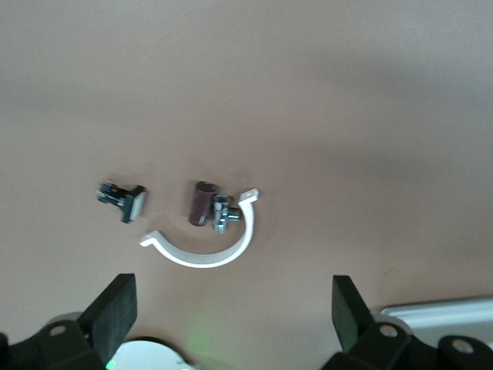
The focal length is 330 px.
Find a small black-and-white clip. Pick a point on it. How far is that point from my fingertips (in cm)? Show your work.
Where the fingertips would meet: pixel (234, 293), depth ≈ 16.4 cm
Small black-and-white clip: pixel (123, 199), depth ≈ 48.1 cm
Forward = object depth - fingertip depth = 48.1 - 16.4 = 31.7 cm
Right of the fingertips ≈ -18.1 cm
Down from the fingertips ≈ -1.6 cm
Total distance = sqrt(forward^2 + right^2 + down^2) = sqrt(31.7^2 + (-18.1)^2 + (-1.6)^2) = 36.5 cm
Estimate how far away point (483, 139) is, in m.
0.45
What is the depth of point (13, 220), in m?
0.52
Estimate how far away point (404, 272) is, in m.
0.55
